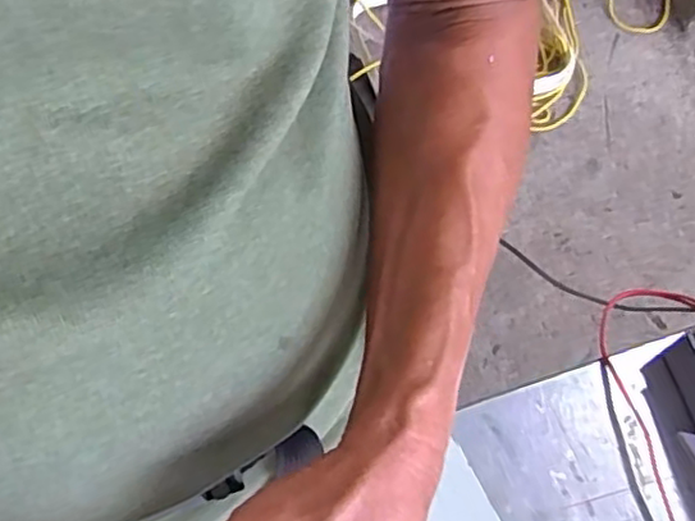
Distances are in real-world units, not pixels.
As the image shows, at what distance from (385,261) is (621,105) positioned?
138.3cm

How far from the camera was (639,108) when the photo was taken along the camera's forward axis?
1.53 m

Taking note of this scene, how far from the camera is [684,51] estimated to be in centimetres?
162.8

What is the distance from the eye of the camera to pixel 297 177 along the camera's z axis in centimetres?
27.7

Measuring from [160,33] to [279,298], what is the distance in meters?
0.10

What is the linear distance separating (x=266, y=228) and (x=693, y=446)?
14.19 inches

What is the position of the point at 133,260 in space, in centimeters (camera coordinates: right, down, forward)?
(-6.7, 0.0, 23.2)

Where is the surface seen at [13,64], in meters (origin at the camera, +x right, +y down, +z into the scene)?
(-0.090, -0.053, 0.204)

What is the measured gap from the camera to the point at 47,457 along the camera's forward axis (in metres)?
0.25

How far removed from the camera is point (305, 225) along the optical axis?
27.9cm

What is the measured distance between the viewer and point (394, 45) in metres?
0.36

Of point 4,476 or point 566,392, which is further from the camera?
point 566,392

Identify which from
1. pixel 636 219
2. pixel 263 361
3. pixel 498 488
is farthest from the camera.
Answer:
pixel 636 219

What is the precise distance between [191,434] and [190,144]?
0.353ft

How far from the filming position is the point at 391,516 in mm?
246

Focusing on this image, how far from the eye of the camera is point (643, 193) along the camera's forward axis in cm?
146.5

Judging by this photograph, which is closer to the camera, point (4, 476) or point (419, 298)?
point (4, 476)

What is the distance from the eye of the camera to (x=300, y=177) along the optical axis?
0.912ft

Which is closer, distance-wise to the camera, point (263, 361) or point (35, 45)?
point (35, 45)

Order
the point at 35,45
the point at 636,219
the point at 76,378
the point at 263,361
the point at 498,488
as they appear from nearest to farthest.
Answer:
the point at 35,45, the point at 76,378, the point at 263,361, the point at 498,488, the point at 636,219

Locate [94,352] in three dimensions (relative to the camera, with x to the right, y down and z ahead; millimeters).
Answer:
(-81, 30, 235)

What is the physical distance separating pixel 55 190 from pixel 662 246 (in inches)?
54.16

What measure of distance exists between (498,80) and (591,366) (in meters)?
0.25
